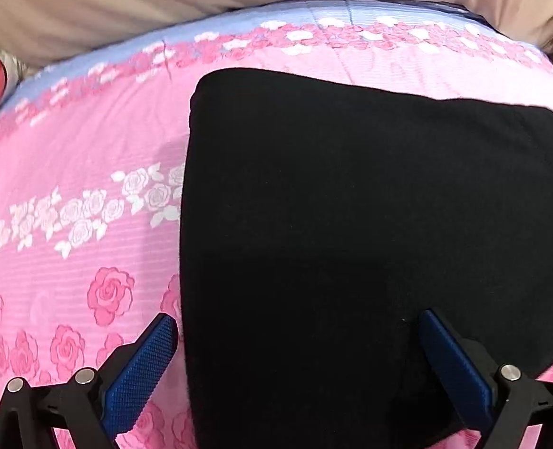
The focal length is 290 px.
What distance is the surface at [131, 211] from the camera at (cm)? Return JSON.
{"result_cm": 19.0}
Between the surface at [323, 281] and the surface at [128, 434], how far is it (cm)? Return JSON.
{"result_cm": 12.9}
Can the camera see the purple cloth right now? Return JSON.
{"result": false}
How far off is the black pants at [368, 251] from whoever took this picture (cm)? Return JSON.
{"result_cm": 12.3}
